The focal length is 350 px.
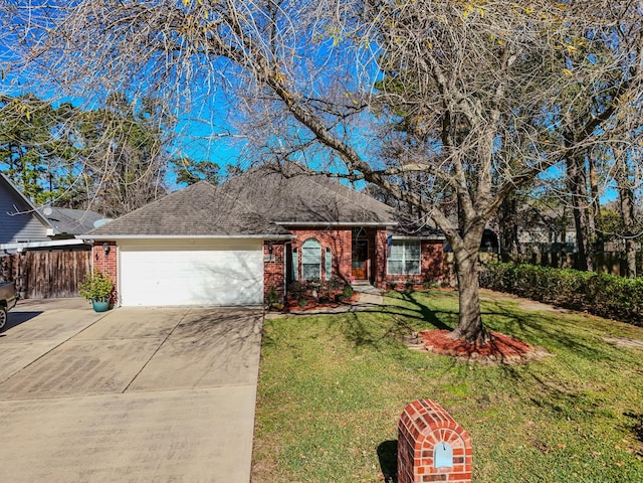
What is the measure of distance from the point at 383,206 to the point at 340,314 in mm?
7792

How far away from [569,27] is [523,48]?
2.04 feet

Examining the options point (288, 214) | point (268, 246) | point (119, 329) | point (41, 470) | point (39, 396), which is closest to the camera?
point (41, 470)

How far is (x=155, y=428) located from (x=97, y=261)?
843cm

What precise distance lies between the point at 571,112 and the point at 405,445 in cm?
597

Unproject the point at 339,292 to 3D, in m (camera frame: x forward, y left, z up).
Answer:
(13.52, -0.68, -1.98)

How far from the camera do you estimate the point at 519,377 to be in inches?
215

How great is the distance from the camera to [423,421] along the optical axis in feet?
9.02

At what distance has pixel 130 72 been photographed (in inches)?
152

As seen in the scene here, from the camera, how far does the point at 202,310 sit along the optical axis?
34.8ft

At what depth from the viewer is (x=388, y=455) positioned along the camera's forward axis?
356 cm

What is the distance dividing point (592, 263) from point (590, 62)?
11913mm

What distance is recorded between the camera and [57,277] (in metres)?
13.5

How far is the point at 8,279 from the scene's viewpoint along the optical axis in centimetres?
1307

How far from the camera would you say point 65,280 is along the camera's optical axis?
13516 mm

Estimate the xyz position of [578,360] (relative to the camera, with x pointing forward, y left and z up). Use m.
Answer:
(6.21, -4.59, -2.13)

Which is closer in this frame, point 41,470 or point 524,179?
point 41,470

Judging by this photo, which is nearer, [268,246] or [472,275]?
[472,275]

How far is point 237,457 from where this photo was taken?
11.6 ft

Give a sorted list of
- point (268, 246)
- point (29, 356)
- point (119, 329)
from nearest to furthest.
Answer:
point (29, 356), point (119, 329), point (268, 246)

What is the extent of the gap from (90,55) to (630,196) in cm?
812

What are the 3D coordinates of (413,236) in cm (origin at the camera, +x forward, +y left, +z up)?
(1522, -403, 20)
